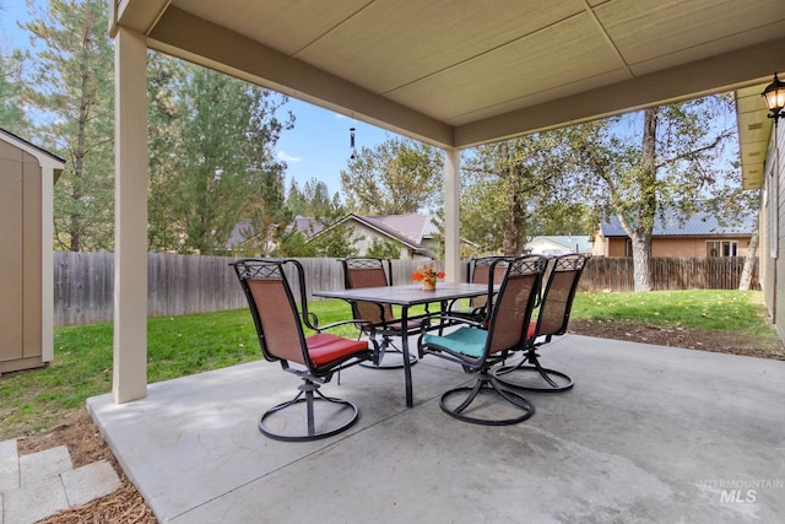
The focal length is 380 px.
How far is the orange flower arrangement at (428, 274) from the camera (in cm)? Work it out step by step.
Edge pixels: (411, 275), (445, 274)
True span ≈ 30.2 cm
Span in pixels = √((445 − 411)² + (275 − 274)²) = 34 px
Depth = focal length × true span ÷ span in pixels = 380 × 30.2 ÷ 34 = 337.5 cm
